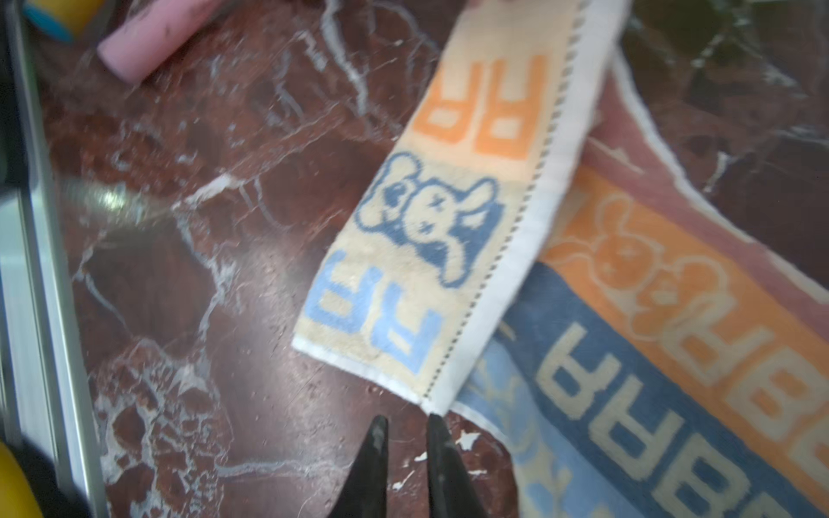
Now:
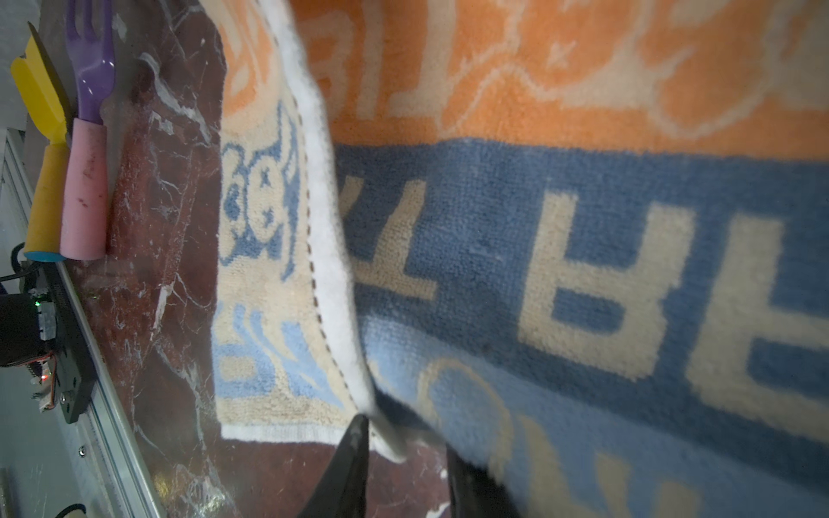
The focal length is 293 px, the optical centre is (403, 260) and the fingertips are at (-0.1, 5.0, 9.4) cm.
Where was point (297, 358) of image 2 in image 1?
[419, 332]
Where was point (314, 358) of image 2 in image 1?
[435, 339]
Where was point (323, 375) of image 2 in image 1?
[427, 349]
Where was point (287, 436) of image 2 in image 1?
[354, 369]
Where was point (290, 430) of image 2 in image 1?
[358, 366]
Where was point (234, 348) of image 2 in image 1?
[342, 290]
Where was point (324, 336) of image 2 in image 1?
[459, 333]
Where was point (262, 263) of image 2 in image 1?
[406, 253]
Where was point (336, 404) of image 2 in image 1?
[409, 366]
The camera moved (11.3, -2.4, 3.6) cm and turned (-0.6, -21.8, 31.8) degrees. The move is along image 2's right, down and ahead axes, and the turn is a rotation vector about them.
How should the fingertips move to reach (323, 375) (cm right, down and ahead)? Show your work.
Match in image 1: (427, 349)
Lens distortion: small
Without the rotation = (427, 349) rotated by (0.6, 21.8, -31.8) degrees = (594, 295)
Shift in x = 594 − 323 = 271 px
Pixels from centre = 594 − 403 = 191 px
Depth = (focal length × move right − pixels from centre × move ahead) / shift = (293 × 11.3 − 191 × 3.6) / 271 = (3310.9 − 687.6) / 271 = 2623.3 / 271 = 9.7 cm
Right of the camera ≈ -2.6 cm
Down from the camera ≈ 3.6 cm
Offset = (right, down, depth) − fingertips = (-2.6, 3.6, 9.7) − (-0.1, 5.0, 9.4) = (-2.5, -1.4, 0.3) cm
Would closing now pinch that exact spot? maybe
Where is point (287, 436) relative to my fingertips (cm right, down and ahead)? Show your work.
Match in image 1: (354, 369)
Lens distortion: small
Without the rotation = (354, 369) rotated by (0.6, 21.8, -31.8) degrees = (529, 349)
Shift in x = 529 − 287 = 242 px
Pixels from centre = 529 − 403 = 126 px
Depth = (focal length × move right − pixels from centre × move ahead) / shift = (293 × 11.3 − 126 × 3.6) / 242 = (3310.9 − 453.6) / 242 = 2857.3 / 242 = 11.8 cm
Right of the camera ≈ -4.7 cm
Down from the camera ≈ 6.6 cm
Offset = (right, down, depth) − fingertips = (-4.7, 6.6, 11.8) − (-0.1, 5.0, 9.4) = (-4.6, 1.6, 2.4) cm
Would closing now pinch that exact spot? no
